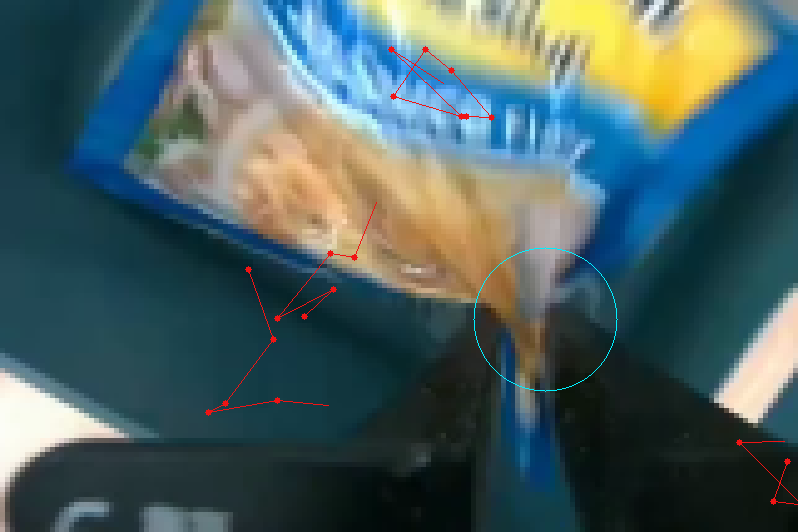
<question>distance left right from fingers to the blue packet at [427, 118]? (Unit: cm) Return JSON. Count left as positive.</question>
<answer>{"left_cm": 1.9}</answer>
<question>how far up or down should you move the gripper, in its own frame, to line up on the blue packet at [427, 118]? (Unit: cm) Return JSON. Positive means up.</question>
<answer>{"up_cm": 3.5}</answer>
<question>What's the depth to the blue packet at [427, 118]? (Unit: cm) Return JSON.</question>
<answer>{"value_cm": 12.8}</answer>
